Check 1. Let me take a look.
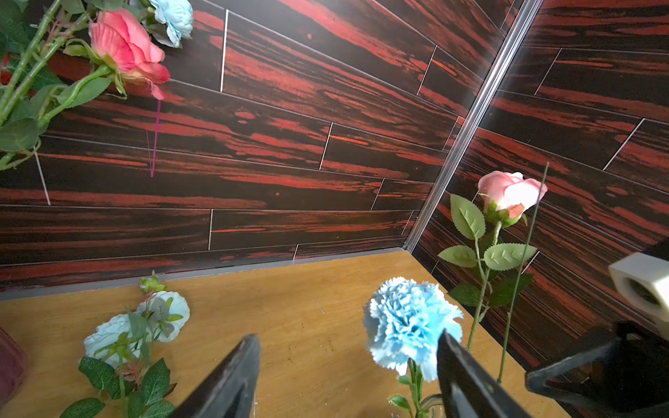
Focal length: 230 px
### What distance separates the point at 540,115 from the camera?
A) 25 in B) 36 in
A

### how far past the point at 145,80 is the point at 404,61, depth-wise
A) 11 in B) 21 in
A

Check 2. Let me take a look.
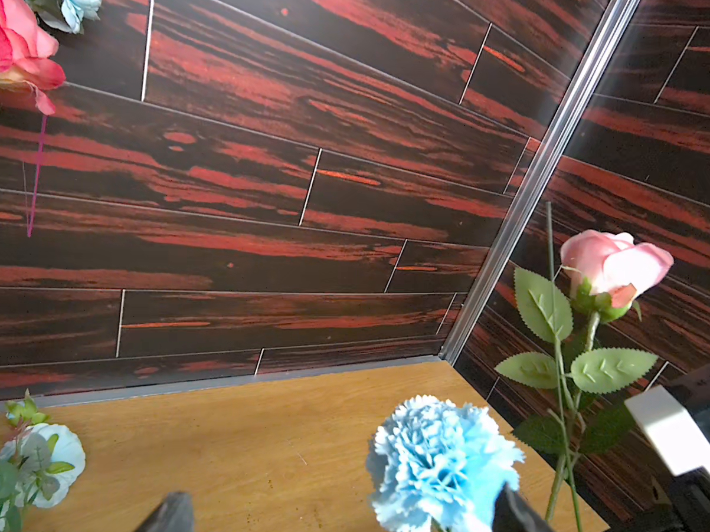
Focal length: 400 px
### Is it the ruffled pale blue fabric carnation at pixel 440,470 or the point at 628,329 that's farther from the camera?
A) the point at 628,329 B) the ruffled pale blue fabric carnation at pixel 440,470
A

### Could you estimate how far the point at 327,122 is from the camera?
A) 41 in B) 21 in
B

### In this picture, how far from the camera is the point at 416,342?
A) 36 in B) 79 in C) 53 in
A

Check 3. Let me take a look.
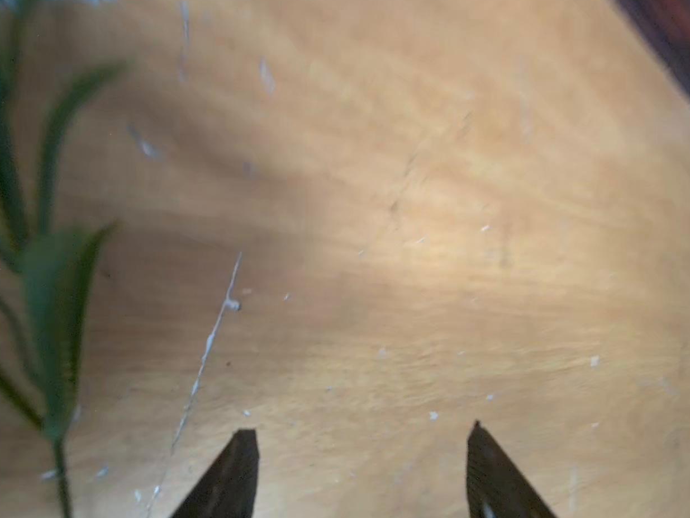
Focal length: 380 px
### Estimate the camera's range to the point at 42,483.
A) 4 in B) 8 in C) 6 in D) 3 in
A

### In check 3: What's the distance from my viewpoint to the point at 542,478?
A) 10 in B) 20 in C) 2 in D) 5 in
A

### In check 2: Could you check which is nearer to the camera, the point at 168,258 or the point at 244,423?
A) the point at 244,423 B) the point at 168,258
B

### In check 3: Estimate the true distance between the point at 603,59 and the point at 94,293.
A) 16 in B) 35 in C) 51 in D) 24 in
A

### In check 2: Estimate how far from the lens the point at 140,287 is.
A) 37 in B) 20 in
B

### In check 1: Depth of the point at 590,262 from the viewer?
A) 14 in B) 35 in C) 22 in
C

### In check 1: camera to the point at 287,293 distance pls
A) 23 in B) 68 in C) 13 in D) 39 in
A

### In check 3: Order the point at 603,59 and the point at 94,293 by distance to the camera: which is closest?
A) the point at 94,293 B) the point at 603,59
A

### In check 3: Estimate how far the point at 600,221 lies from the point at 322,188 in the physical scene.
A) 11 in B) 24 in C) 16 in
A

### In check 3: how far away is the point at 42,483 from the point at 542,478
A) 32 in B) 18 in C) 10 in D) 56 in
C

